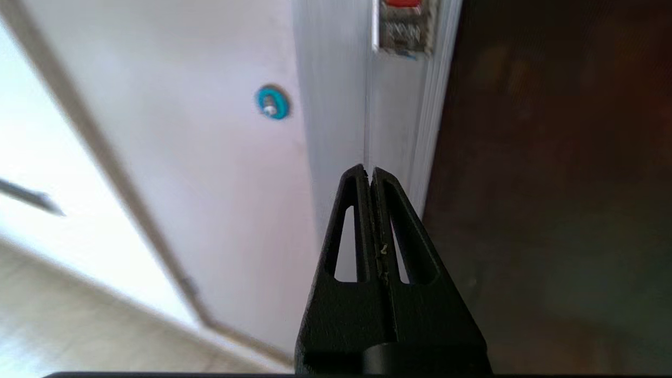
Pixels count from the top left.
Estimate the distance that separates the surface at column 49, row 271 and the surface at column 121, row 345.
0.66 m
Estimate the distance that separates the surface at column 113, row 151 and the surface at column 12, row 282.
1.51 m
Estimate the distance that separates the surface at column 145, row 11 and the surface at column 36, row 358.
1.67 m
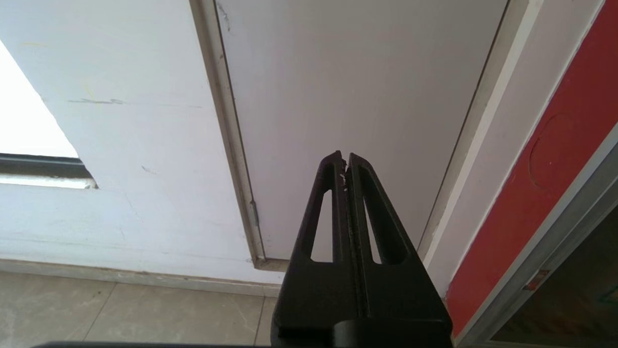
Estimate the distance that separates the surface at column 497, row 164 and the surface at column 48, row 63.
1.01 m
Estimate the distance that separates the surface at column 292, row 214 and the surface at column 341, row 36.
0.54 m
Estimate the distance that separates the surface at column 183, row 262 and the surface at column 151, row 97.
0.67 m
